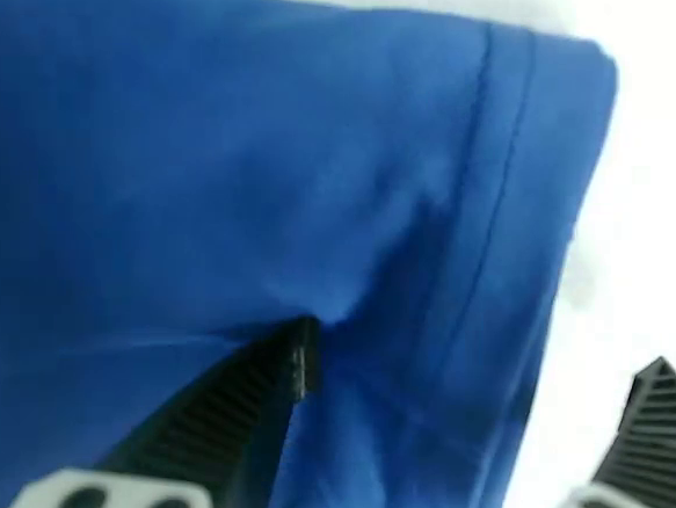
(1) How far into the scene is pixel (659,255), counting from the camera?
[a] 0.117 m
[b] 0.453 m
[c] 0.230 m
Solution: a
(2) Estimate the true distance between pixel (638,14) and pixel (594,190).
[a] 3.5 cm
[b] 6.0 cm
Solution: a
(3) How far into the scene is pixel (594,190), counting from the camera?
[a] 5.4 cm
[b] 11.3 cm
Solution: b
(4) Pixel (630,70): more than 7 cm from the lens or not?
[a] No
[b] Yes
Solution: b
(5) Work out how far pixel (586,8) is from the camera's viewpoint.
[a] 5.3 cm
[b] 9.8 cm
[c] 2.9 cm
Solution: b
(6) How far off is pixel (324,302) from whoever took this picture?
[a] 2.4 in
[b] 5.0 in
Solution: b
